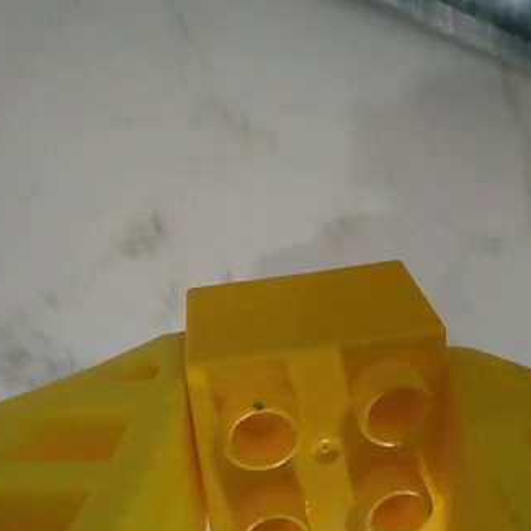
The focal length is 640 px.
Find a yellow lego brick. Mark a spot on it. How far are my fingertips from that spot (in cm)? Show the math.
Where the fingertips would meet: pixel (322, 379), depth ≈ 9.5 cm
Yellow lego brick: pixel (316, 370), depth ≈ 7.7 cm
Forward = object depth - fingertip depth = 7.7 - 9.5 = -1.8 cm
Right of the fingertips ≈ -0.1 cm
Down from the fingertips ≈ -0.7 cm
Total distance = sqrt(forward^2 + right^2 + down^2) = sqrt((-1.8)^2 + (-0.1)^2 + (-0.7)^2) = 1.9 cm
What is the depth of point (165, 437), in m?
0.07
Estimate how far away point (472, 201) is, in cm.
20.0
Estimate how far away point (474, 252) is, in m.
0.20
